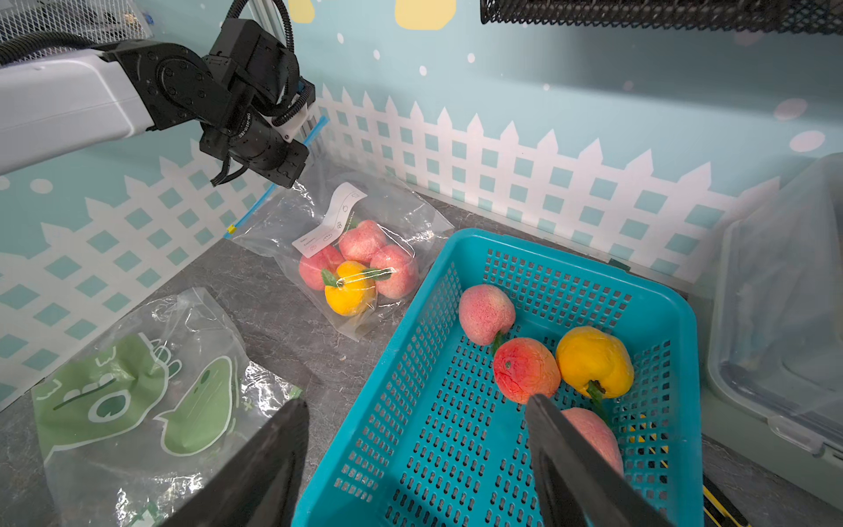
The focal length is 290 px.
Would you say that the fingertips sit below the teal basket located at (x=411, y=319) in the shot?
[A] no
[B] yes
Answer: B
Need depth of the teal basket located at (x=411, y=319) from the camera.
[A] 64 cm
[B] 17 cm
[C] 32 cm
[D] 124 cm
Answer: C
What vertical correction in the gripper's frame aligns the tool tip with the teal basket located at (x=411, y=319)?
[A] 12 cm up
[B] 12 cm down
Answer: B
